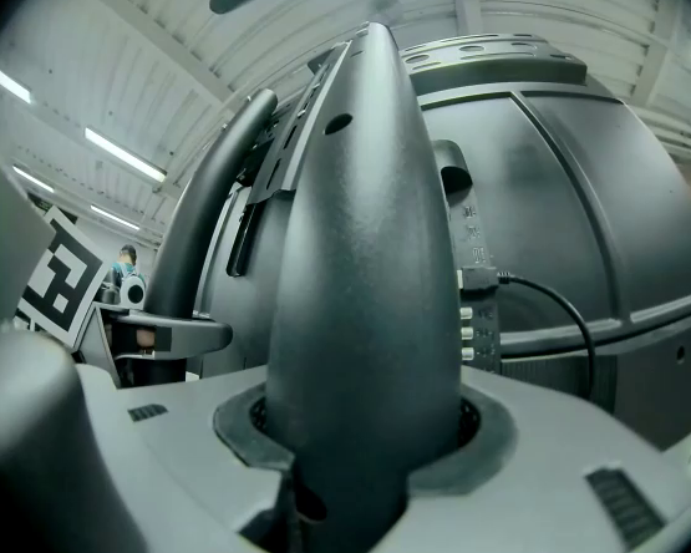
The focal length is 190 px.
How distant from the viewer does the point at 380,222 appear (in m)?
0.064

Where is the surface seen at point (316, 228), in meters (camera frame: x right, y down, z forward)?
(-0.011, -0.018, 0.071)

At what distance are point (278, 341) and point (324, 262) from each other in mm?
36

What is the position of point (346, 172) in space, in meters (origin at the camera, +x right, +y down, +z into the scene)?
(0.000, -0.043, 0.072)

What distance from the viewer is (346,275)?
6.1cm

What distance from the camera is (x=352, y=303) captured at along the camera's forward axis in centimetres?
5.8

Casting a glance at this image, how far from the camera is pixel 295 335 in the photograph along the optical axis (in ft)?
0.209

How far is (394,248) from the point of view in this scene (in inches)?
2.41

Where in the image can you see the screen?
[579, 204]

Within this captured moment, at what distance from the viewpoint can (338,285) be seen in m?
0.061

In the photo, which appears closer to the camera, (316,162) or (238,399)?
(238,399)

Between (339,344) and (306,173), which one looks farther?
(306,173)

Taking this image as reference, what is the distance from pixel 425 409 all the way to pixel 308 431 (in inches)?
1.55

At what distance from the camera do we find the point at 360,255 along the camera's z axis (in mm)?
62

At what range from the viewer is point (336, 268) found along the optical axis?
0.063 metres

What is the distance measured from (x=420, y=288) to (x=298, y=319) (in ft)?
0.141
